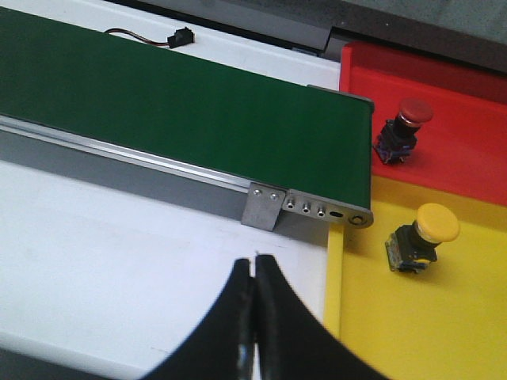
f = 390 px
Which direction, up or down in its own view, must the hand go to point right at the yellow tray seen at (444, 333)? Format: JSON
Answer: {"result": "down"}
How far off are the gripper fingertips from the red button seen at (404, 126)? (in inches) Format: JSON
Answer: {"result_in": 14.5}
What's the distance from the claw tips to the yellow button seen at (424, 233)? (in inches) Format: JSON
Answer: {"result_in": 10.4}
